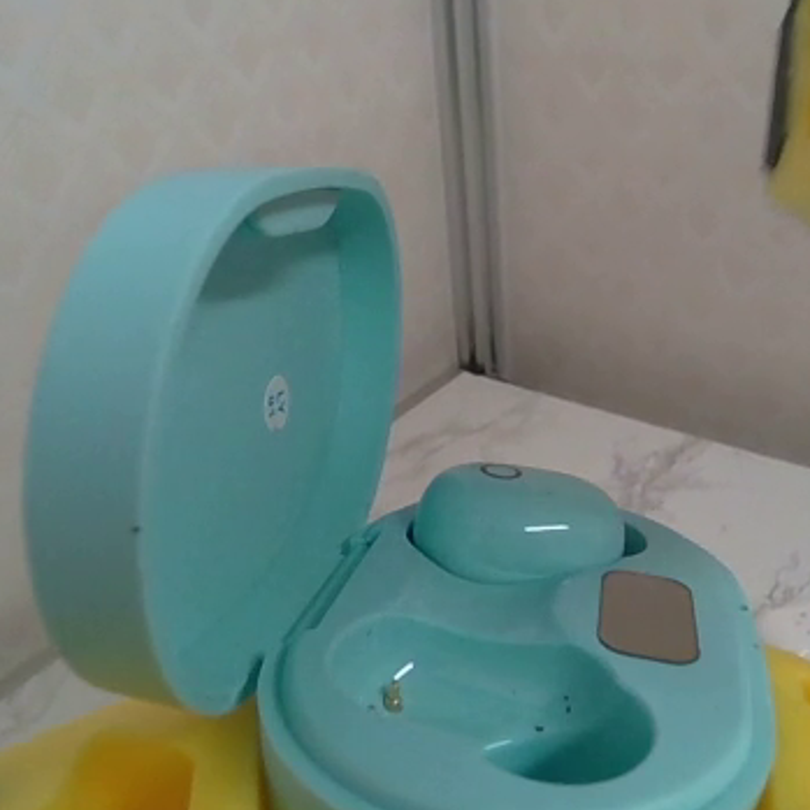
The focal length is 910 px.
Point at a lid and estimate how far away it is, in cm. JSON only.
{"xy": [214, 402], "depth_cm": 7.4}
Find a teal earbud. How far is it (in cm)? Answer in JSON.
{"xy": [493, 521], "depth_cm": 8.6}
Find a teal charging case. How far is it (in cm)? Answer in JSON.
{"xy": [435, 750], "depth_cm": 5.9}
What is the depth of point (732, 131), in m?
0.668
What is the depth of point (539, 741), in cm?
6.8
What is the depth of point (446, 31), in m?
0.726
